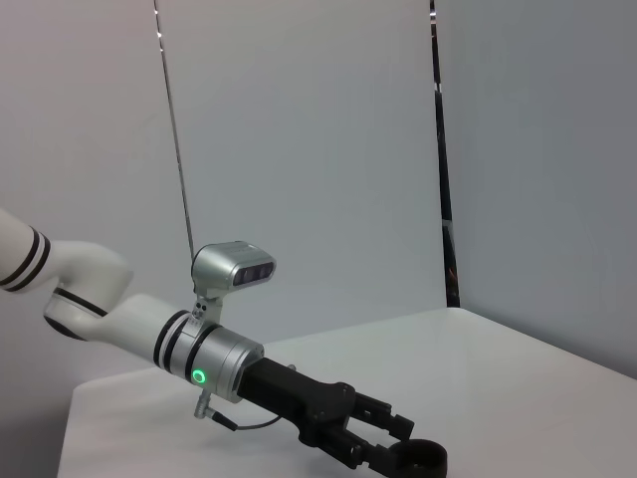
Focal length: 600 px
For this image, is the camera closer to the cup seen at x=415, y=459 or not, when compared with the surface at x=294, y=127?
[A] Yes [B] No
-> A
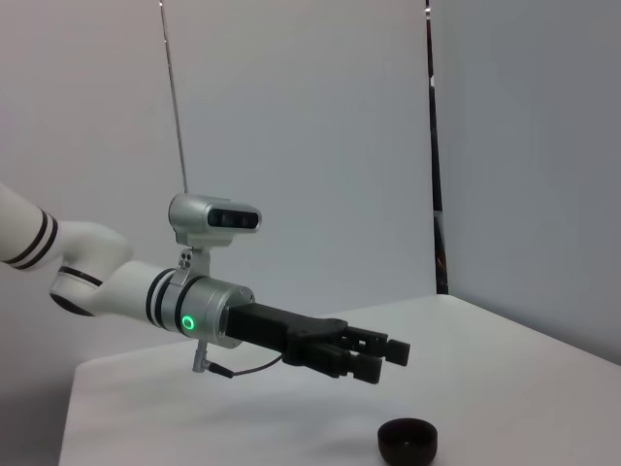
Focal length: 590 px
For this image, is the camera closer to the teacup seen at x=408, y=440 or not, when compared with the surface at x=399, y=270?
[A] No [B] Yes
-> B
